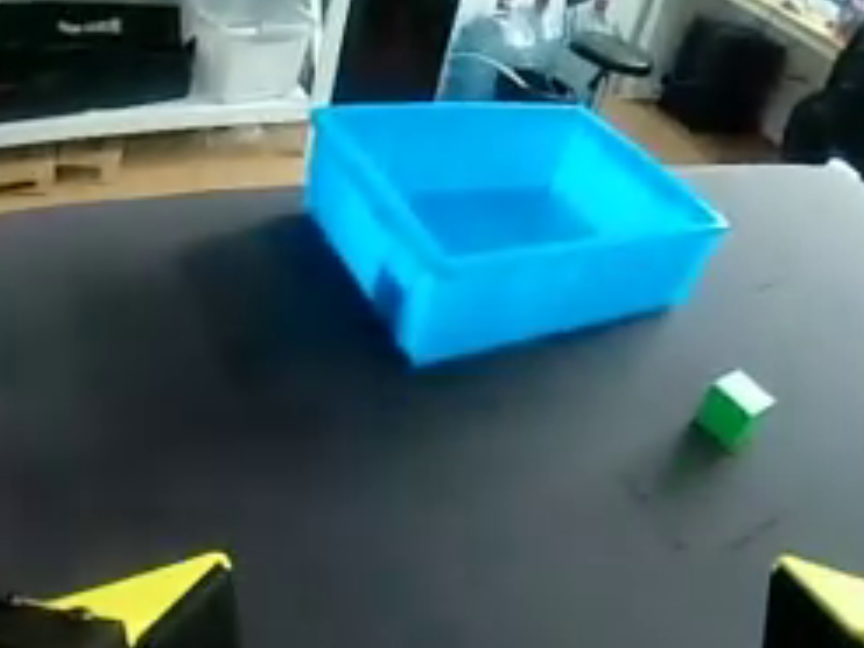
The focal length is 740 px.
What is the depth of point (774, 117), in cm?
297.8
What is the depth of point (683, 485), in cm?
36.8
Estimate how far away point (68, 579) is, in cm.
23.4
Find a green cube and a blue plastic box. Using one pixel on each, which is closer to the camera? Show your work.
Green cube: at (732, 408), depth ≈ 39.3 cm
Blue plastic box: at (491, 222), depth ≈ 51.2 cm
Compare the depths: 39.3 < 51.2
Answer: green cube
